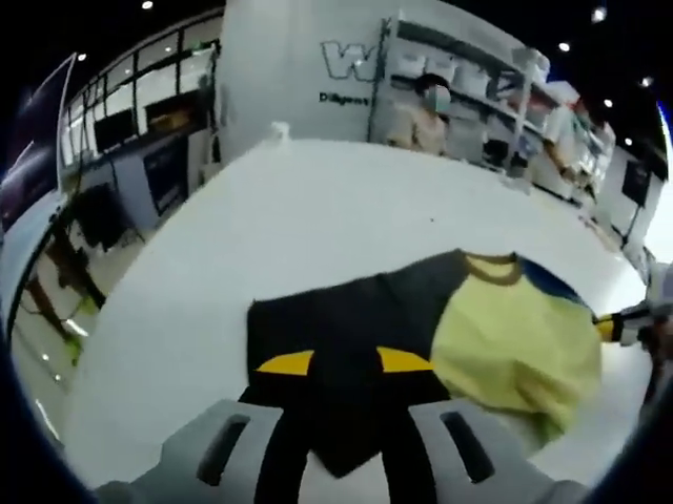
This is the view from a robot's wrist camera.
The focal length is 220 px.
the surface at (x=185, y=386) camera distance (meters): 0.135
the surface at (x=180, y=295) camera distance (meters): 0.209
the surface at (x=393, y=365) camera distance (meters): 0.089
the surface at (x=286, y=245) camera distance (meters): 0.295
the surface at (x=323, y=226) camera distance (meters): 0.337
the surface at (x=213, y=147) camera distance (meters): 1.922
